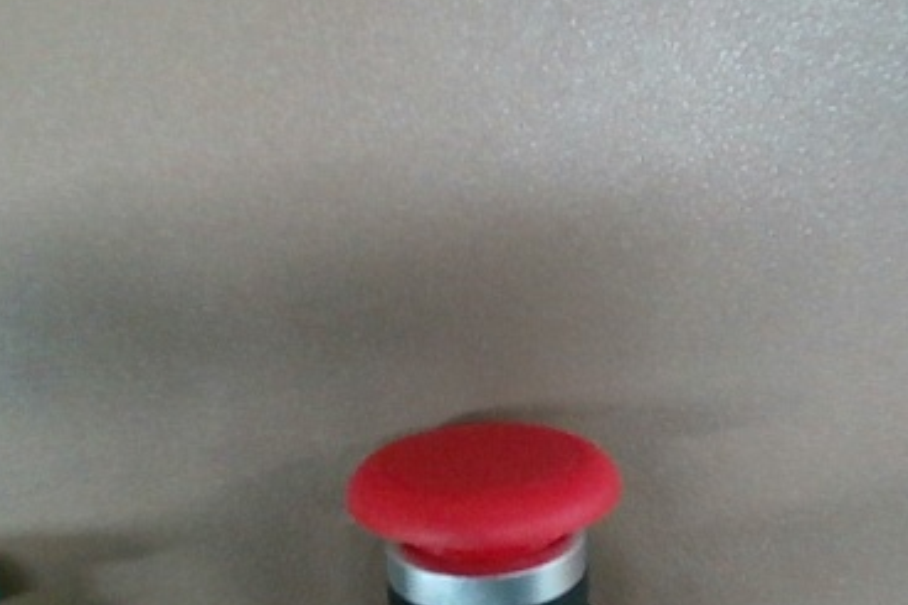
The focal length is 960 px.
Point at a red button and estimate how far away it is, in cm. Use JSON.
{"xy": [477, 497], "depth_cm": 13.3}
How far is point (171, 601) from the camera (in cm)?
16.4
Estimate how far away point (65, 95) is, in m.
0.15
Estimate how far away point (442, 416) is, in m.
0.16
